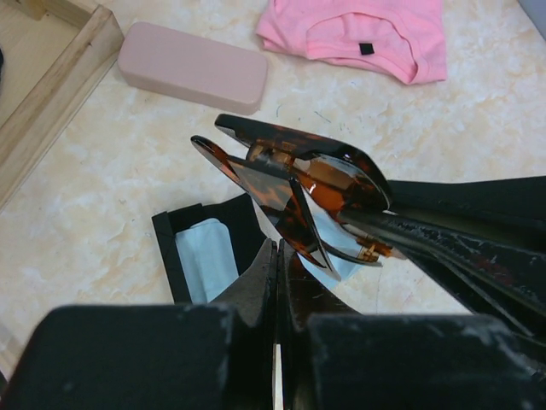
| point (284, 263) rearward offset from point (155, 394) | 9 cm. |
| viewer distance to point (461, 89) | 45 cm. |
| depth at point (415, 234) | 11 cm. |
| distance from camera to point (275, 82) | 41 cm. |
